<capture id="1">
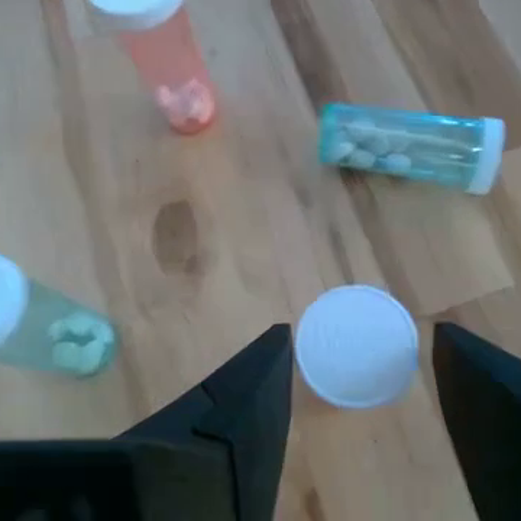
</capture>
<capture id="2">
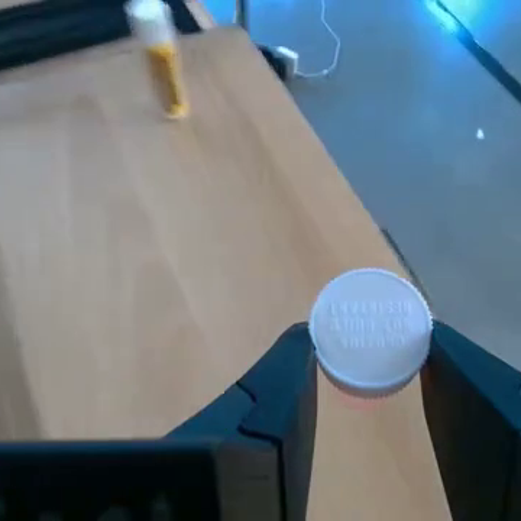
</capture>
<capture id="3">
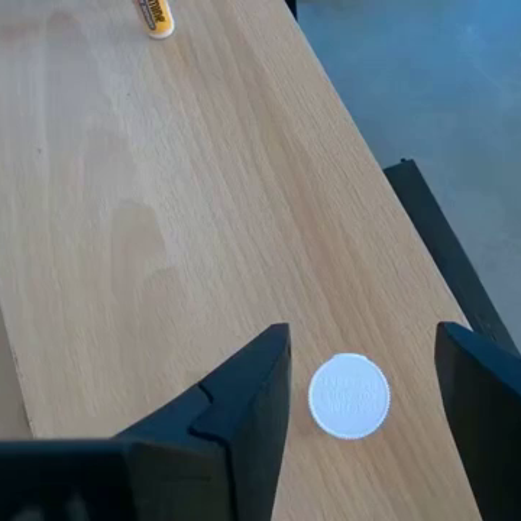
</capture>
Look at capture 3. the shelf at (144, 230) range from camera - 230 mm
